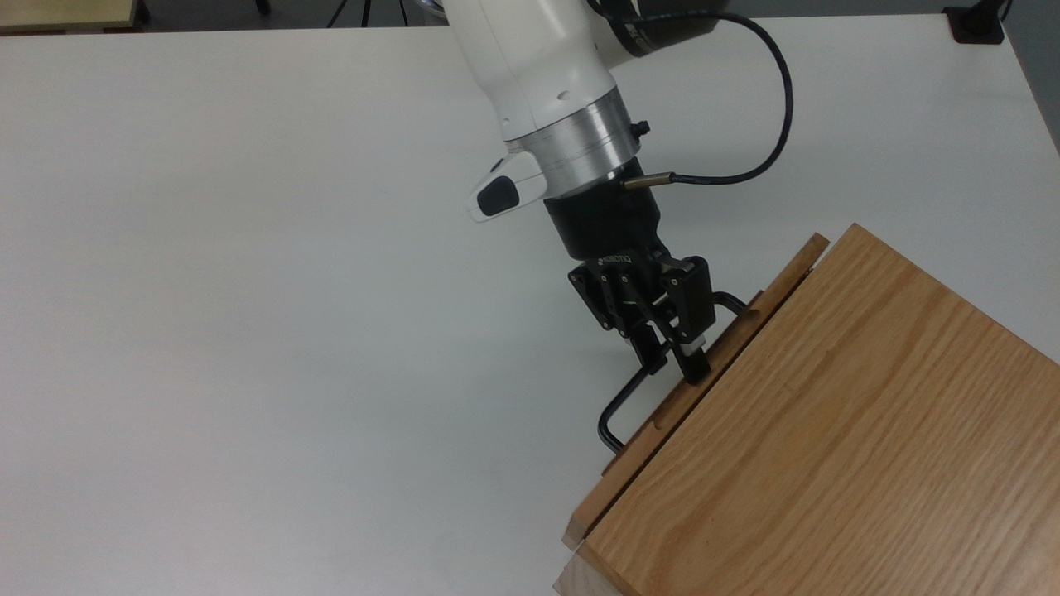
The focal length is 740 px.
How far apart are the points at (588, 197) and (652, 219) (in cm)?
5.1
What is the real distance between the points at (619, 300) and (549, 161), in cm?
13.7
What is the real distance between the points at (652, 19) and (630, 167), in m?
0.10
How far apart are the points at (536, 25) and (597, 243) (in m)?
0.15
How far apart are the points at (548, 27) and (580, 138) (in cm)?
7.2
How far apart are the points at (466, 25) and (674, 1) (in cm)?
14.4
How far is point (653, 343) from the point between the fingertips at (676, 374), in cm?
3.2
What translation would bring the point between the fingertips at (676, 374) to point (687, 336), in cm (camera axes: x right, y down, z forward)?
-0.5, -3.4, -6.3
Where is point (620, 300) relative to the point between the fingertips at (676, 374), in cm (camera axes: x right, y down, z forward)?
-4.7, -5.9, -1.5
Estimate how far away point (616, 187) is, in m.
0.51
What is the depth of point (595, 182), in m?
0.51
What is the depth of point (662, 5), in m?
0.50
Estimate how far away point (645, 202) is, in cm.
52.0
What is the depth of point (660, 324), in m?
0.55
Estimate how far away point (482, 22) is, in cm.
46.7
